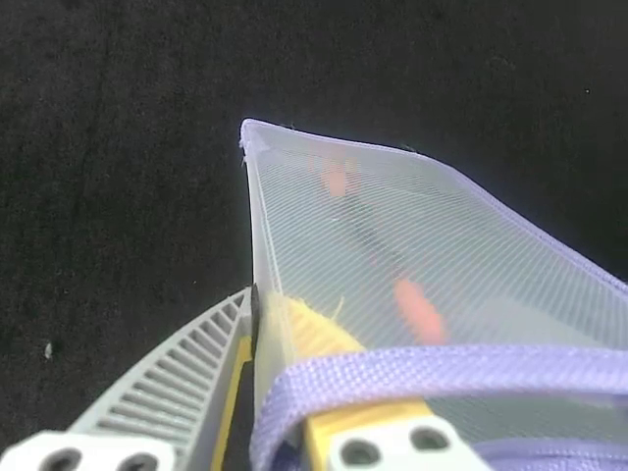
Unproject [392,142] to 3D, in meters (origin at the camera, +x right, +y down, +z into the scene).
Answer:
(0.057, -0.055, 0.284)

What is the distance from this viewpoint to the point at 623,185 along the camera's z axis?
12.08 inches

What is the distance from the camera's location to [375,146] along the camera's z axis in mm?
280

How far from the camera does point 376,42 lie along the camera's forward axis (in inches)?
11.36

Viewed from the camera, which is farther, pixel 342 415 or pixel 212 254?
pixel 212 254

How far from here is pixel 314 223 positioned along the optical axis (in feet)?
0.744

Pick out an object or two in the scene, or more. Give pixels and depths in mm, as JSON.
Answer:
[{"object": "pouch", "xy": [412, 265], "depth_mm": 218}]

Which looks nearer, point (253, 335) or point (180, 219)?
point (253, 335)

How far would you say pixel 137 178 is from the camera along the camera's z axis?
25.7cm

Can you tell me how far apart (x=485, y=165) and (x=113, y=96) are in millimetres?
234

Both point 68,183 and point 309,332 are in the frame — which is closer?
point 309,332

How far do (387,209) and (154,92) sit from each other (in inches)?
5.97

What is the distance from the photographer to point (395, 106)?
28.7 cm

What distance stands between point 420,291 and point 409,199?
2.86 inches

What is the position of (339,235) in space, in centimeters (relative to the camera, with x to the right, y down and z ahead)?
(1.8, 0.3, 22.4)

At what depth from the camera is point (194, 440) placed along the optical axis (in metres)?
0.079

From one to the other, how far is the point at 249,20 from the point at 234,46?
20 millimetres

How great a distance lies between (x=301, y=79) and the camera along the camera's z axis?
0.910 ft
